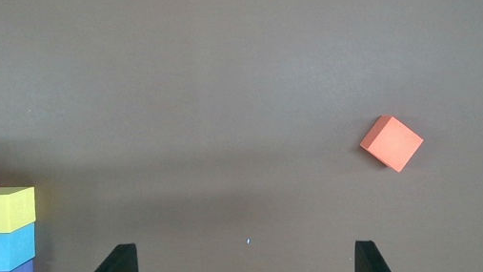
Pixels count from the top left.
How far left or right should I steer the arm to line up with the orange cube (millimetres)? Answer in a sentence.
The sideways correction needed to align the end effector with the orange cube is 191 mm to the right.
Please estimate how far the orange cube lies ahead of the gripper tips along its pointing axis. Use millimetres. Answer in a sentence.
Looking down the gripper's axis, the fingertips are behind the orange cube by 379 mm.
